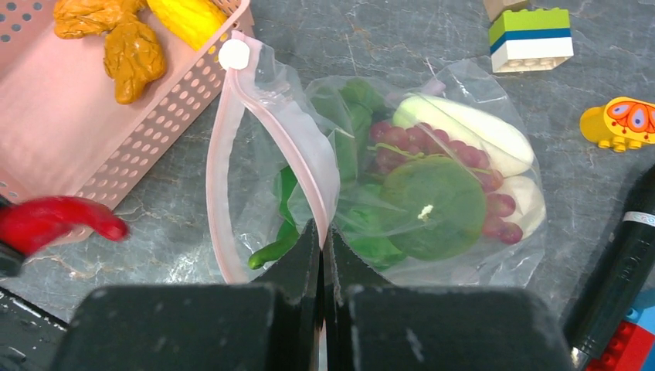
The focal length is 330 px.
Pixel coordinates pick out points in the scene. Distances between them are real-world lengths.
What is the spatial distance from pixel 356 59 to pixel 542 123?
0.206 m

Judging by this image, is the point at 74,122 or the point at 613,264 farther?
the point at 74,122

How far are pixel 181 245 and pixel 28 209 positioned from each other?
0.587 ft

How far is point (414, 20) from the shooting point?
0.357 metres

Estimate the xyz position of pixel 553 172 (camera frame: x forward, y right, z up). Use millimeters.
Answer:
(341, 234, 14)

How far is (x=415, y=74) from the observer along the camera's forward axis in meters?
0.351

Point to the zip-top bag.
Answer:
(255,178)

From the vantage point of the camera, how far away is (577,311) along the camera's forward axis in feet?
1.054

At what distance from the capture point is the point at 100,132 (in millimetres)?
343

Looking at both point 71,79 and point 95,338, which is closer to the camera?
point 95,338

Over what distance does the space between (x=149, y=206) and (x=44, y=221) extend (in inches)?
7.26

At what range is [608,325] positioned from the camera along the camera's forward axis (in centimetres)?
29.8

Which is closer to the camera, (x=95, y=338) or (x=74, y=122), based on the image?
(x=95, y=338)

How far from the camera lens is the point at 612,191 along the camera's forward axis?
1.113 feet

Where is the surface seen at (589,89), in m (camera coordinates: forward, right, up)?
(0.349, 0.279, 0.103)

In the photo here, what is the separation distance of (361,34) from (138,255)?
1.067 feet

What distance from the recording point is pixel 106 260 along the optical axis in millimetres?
334

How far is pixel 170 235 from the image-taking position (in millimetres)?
336
